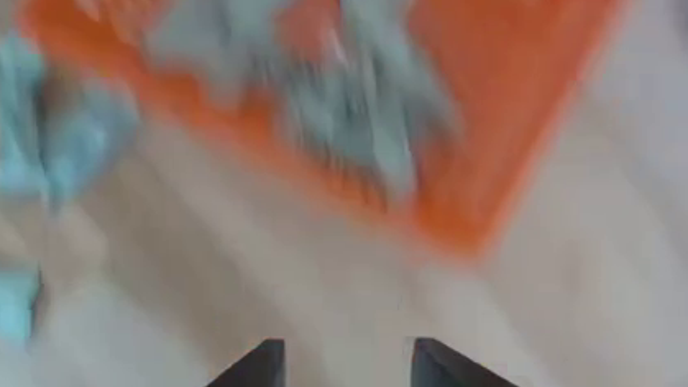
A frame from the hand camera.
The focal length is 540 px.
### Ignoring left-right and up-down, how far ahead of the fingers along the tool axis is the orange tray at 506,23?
About 121 mm, forward only.

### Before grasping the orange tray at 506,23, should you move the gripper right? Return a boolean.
True

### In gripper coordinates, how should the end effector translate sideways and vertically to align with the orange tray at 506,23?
It's 66 mm right and 71 mm up in the gripper's frame.

